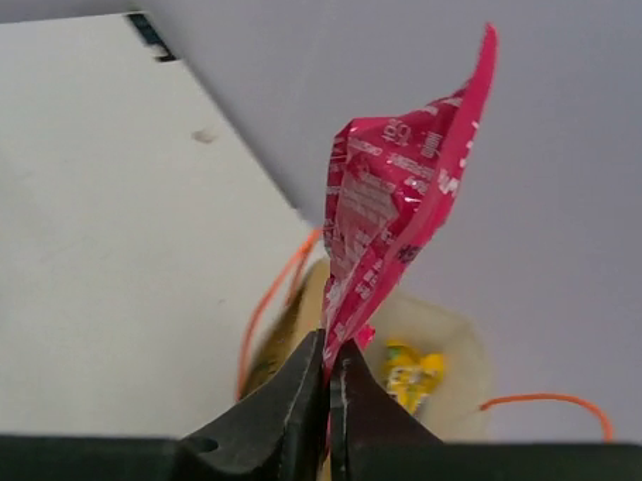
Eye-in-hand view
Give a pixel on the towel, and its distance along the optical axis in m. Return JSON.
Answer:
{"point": null, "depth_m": null}
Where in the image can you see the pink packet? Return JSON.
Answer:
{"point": [392, 205]}
